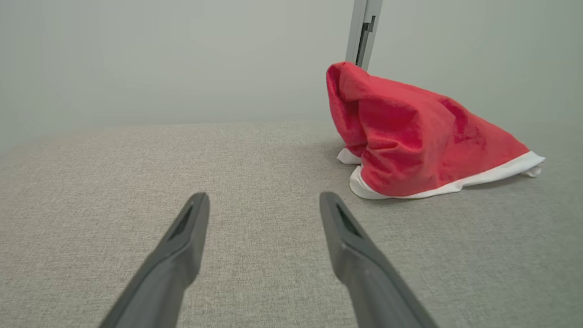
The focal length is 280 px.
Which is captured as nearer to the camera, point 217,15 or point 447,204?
point 447,204

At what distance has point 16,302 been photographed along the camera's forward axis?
0.16 metres

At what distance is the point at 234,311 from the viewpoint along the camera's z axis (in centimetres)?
17.0

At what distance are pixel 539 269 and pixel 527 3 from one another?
30.74 inches

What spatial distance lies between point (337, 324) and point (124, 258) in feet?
0.53

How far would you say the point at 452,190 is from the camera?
0.29 metres

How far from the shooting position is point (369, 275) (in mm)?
70

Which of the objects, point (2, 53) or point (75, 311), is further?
point (2, 53)

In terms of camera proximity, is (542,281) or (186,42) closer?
(542,281)

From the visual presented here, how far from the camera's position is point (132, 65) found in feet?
2.03

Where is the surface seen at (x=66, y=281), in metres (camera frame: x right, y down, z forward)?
(-0.159, 0.083, 0.175)

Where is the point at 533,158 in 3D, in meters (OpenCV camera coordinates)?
(0.262, -0.005, 0.310)

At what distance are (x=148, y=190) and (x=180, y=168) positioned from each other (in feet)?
0.16

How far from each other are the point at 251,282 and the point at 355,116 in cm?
18.5

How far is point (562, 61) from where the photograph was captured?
795mm

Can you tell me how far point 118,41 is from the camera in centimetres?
58.9

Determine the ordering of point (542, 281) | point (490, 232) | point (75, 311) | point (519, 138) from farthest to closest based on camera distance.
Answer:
point (519, 138), point (490, 232), point (542, 281), point (75, 311)

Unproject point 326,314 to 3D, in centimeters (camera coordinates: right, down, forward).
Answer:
(2.3, 9.7, 17.5)

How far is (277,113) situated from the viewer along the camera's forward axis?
0.74 m

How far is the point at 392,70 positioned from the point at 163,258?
2.578 ft

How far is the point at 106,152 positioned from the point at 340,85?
0.967 feet

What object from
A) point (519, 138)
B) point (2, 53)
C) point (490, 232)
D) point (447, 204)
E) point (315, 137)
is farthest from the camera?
point (2, 53)

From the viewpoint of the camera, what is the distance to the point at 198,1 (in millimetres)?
586
